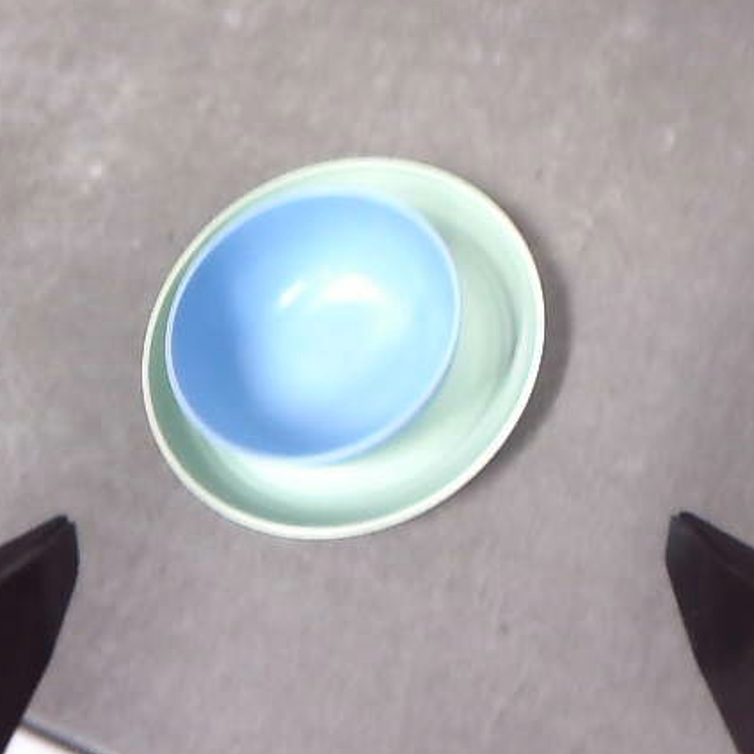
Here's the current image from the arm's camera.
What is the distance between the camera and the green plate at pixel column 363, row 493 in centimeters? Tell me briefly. 37.3 cm.
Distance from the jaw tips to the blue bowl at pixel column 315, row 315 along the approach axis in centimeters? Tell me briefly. Roughly 29.3 cm ahead of the tips.
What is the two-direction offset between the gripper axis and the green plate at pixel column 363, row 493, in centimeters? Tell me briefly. Go 0.4 cm to the left and 12.6 cm down.
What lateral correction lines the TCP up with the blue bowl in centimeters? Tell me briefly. 3.0 cm to the left.
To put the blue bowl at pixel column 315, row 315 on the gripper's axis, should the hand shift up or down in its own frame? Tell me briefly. The gripper should go down.
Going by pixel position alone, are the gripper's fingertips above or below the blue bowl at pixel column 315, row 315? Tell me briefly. The gripper's fingertips appear below the blue bowl at pixel column 315, row 315 in the picture.
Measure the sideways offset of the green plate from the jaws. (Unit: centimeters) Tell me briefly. That's 0.4 cm to the left.
